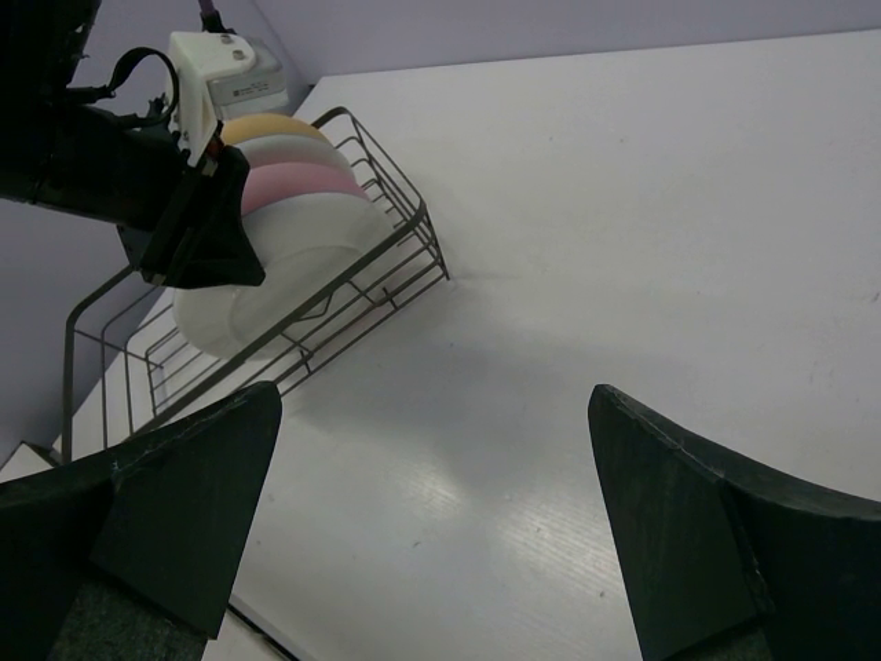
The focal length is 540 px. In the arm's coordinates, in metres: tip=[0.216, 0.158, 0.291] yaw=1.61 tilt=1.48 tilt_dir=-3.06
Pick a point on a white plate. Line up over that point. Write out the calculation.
White plate: pixel (307, 237)
Spot straight below the gripper: (622, 571)
Error right in the picture ≈ -0.172 m
Error up in the picture ≈ 0.228 m
Picture right, in the arm's axes = (cos(yaw), sin(yaw)) = (cos(1.61), sin(1.61)) = (-0.039, 0.999)
Picture up, in the arm's axes = (-sin(yaw), cos(yaw)) = (-0.999, -0.039)
Move = error right × picture right + error up × picture up = -0.172 × (-0.039, 0.999) + 0.228 × (-0.999, -0.039) = (-0.221, -0.181) m
New position = tip + move = (0.216, 0.158) + (-0.221, -0.181) = (-0.005, -0.023) m
Distance to move = √((-0.221)² + (-0.181)²) = 0.286 m
Already lined up (within 0.02 m)? 0.286 ≥ 0.02, so no
